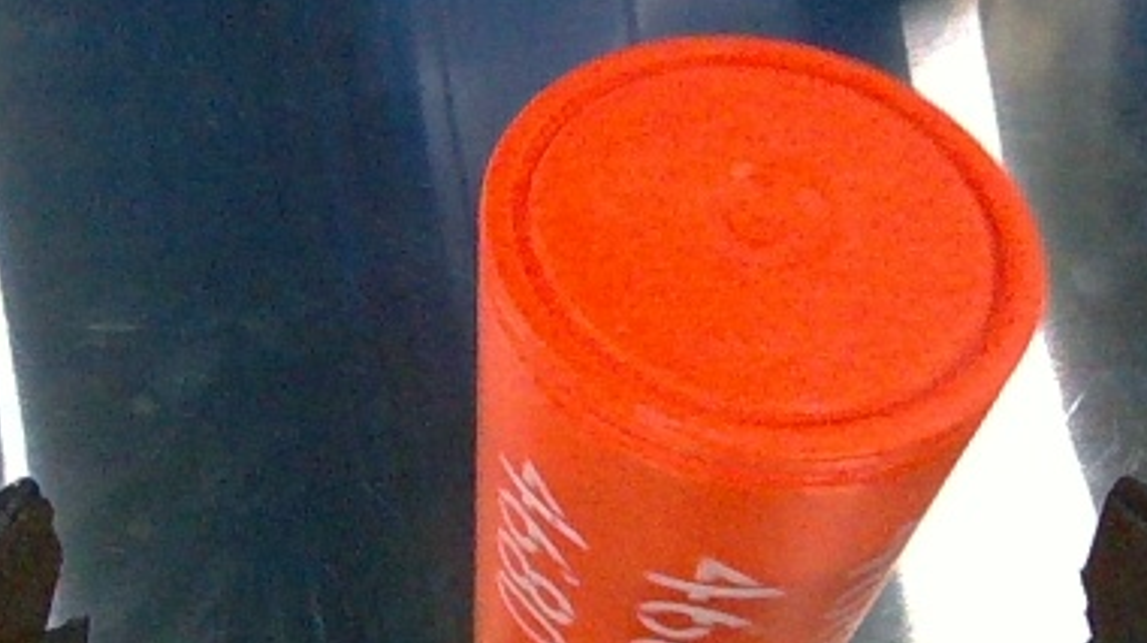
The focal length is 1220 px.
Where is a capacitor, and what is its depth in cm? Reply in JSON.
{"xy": [753, 415], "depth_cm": 9.2}
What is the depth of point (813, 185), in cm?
10.6
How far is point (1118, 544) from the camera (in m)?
0.10
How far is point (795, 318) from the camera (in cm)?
9.7
